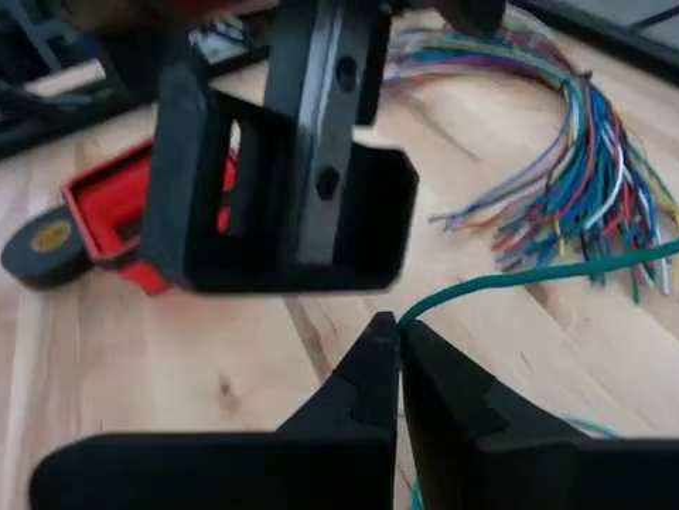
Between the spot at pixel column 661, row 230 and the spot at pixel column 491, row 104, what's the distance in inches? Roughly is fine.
7
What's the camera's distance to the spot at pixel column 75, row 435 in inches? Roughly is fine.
10
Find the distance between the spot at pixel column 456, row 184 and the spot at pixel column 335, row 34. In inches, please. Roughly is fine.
11
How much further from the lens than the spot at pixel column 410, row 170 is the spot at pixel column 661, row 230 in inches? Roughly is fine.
6
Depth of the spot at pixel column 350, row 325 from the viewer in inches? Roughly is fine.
11
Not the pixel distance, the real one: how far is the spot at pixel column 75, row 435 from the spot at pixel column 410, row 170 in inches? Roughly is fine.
10
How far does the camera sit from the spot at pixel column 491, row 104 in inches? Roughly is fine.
16
